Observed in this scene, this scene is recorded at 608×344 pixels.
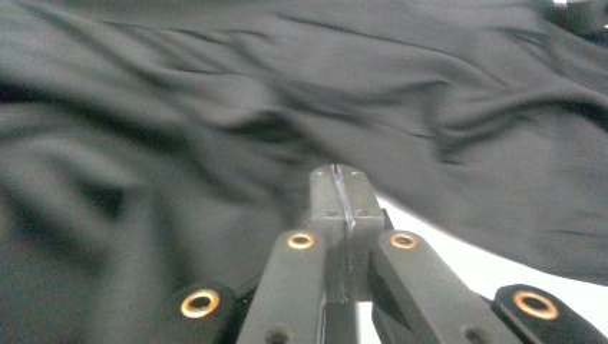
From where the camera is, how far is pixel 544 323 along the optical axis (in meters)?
0.053

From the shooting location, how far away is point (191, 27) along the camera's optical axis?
6.26 inches

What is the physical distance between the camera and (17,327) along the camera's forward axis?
0.303 ft

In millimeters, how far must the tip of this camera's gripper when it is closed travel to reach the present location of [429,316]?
64

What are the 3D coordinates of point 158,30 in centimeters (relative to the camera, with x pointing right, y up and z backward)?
(-7.3, 7.1, -15.5)

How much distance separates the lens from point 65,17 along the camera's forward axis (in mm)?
149

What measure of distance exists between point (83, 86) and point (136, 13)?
5.2 centimetres

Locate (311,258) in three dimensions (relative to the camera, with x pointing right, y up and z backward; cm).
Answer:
(0.2, -1.8, -6.6)

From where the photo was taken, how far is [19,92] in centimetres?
12.8

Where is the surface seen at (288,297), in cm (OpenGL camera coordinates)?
(-0.3, -2.3, -5.8)

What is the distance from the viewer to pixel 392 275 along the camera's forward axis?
6.4 cm

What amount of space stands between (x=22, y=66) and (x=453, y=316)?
0.589 ft

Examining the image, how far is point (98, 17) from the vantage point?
0.499 ft

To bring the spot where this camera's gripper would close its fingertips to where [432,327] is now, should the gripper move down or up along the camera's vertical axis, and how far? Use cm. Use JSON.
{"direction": "down", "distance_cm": 1.8}

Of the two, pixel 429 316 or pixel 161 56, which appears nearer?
pixel 429 316

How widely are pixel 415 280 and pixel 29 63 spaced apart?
0.172 meters

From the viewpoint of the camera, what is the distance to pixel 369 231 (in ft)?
0.250

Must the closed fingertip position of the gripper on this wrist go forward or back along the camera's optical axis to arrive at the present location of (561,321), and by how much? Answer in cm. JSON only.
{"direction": "back", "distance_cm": 6.0}

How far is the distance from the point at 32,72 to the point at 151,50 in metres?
0.048

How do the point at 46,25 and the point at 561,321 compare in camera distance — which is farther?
the point at 46,25

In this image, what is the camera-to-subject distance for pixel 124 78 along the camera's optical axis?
5.74 inches

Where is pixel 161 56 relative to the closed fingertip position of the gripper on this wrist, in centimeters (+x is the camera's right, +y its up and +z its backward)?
(-7.9, 6.4, -3.7)

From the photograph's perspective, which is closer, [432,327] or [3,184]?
[432,327]

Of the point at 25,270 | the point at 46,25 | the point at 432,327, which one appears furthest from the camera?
the point at 46,25

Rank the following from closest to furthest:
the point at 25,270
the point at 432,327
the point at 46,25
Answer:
the point at 432,327 < the point at 25,270 < the point at 46,25
